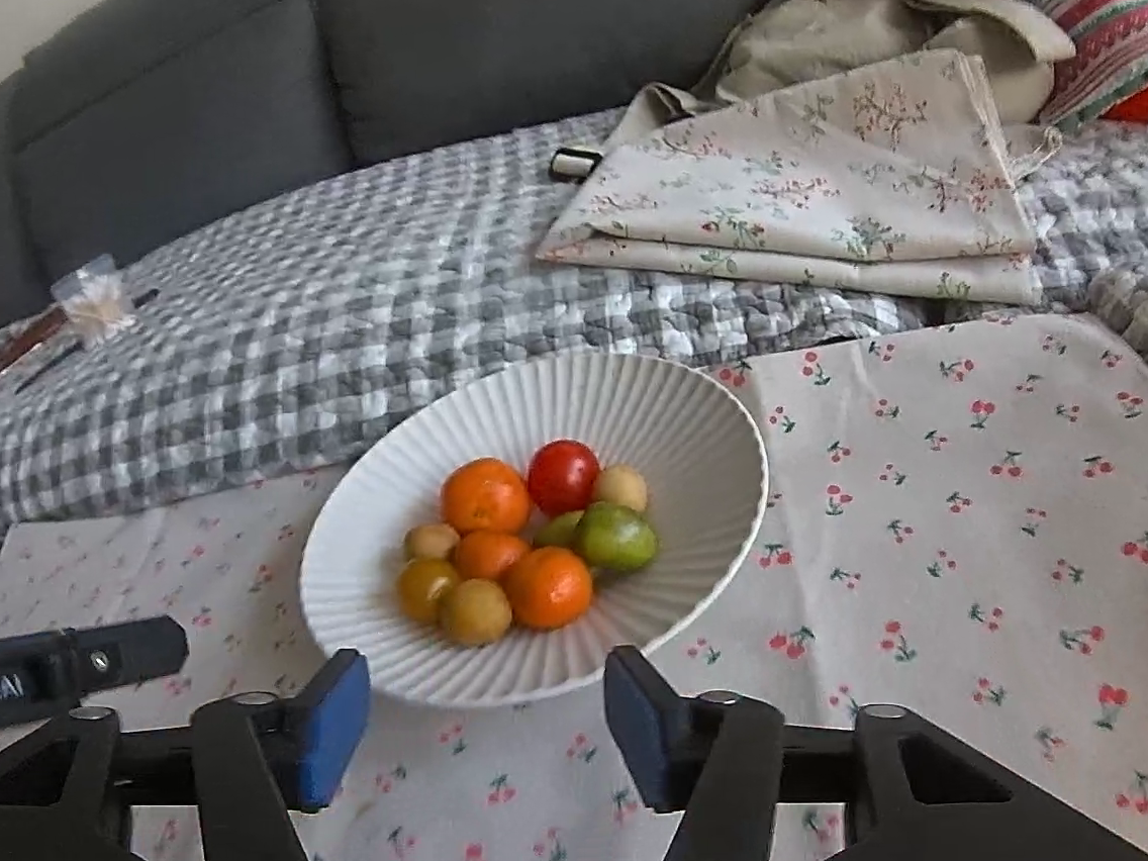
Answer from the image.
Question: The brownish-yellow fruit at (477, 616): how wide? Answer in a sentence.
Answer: I'd put it at 2.9cm.

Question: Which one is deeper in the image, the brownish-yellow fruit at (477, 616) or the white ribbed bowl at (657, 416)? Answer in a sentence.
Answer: It's the white ribbed bowl.

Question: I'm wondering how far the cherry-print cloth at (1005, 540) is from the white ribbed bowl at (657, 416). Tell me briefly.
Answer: 17.5cm

